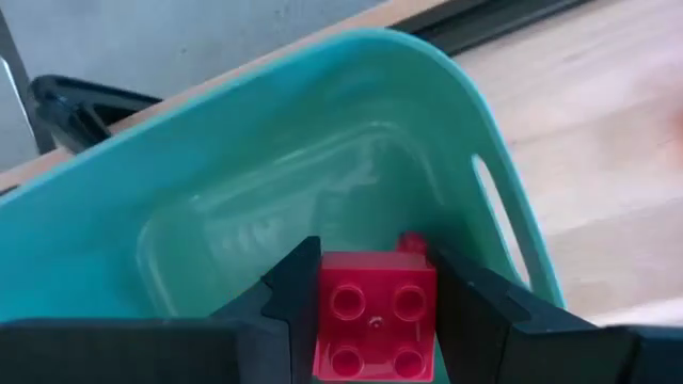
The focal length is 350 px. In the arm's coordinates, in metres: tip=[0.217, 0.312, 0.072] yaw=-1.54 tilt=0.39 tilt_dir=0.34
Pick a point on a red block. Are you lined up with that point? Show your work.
Red block: at (372, 319)
Where the gripper would land: (376, 255)
Offset right in the image ≈ 0.000 m
Offset up in the image ≈ -0.013 m
Image right, in the arm's axes = (cos(yaw), sin(yaw)) = (cos(-1.54), sin(-1.54)) = (0.031, -1.000)
Image up, in the arm's axes = (-sin(yaw), cos(yaw)) = (1.000, 0.031)
Move = offset right * image right + offset up * image up = 0.000 * (0.031, -1.000) + (-0.013) * (1.000, 0.031) = (-0.013, 0.000) m
Goal = tip + move = (0.217, 0.312) + (-0.013, 0.000) = (0.204, 0.312) m
Length of the move = sqrt((-0.013)^2 + 0.000^2) = 0.013 m
Lined up (within 0.02 m)? 0.013 < 0.02, so yes
